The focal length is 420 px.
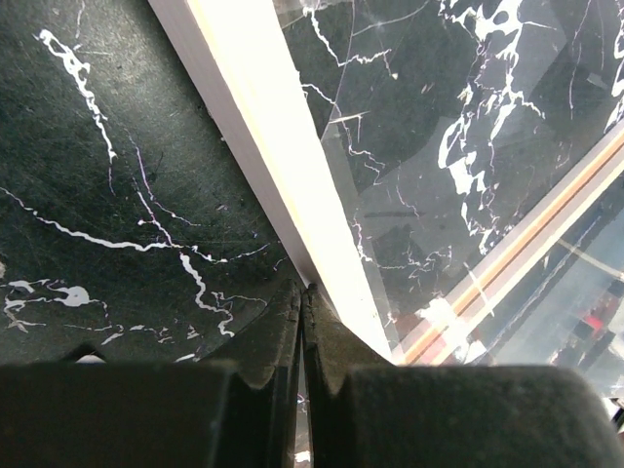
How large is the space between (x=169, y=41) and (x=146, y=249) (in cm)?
5.1

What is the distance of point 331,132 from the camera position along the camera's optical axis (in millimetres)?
130

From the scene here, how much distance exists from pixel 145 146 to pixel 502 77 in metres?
0.15

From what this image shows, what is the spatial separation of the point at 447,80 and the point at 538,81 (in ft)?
0.25

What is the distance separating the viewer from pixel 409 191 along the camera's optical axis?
0.579 ft

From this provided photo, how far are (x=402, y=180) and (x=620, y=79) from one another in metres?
0.20

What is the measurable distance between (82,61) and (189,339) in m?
0.09

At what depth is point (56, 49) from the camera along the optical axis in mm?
76

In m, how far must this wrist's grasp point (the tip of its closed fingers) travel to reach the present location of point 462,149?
0.10

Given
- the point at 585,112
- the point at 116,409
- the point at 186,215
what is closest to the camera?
the point at 116,409

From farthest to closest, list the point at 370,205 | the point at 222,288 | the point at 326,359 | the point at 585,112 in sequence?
the point at 585,112 > the point at 370,205 > the point at 222,288 > the point at 326,359

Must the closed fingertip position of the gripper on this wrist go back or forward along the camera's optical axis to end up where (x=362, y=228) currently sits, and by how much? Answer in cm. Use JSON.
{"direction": "forward", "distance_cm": 1.9}

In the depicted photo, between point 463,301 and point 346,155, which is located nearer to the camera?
point 346,155

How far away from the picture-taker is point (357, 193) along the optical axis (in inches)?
6.07

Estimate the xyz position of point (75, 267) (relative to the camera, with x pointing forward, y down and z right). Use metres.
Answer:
(0.100, 0.008, -0.057)

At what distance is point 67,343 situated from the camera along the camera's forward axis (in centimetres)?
10.9

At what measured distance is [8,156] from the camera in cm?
8.0

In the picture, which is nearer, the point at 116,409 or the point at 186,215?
the point at 116,409

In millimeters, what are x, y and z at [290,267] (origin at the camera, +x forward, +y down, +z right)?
(151, 12, -8)

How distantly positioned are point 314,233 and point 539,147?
172 mm

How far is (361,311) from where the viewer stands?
18.0cm

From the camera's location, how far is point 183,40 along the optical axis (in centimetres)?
8.8

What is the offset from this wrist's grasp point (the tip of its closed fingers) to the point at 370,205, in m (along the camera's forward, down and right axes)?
(0.014, -0.030, 0.027)

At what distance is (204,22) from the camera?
0.09 meters

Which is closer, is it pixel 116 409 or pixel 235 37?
pixel 116 409

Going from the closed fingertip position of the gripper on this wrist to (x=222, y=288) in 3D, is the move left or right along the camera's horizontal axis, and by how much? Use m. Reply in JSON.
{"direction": "left", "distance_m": 0.025}

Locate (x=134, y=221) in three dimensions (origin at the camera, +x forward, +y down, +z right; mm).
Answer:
(104, -3, -44)
